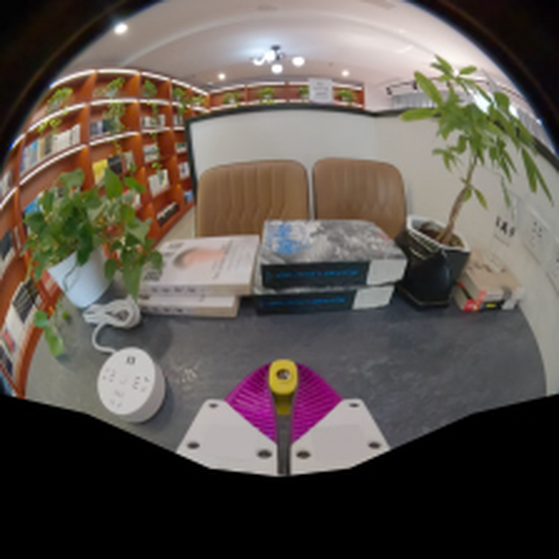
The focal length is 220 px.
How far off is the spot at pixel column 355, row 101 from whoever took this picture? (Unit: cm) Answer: 315.6 centimeters from the camera.
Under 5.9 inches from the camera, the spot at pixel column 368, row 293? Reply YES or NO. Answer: NO
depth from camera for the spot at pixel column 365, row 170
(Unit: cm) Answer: Estimated at 77.2 centimeters.
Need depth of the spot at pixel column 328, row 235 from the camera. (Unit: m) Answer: Roughly 0.327 meters from the viewpoint.
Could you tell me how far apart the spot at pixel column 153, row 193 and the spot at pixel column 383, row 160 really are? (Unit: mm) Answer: 2478 millimeters
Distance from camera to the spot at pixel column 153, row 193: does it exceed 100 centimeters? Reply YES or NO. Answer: YES
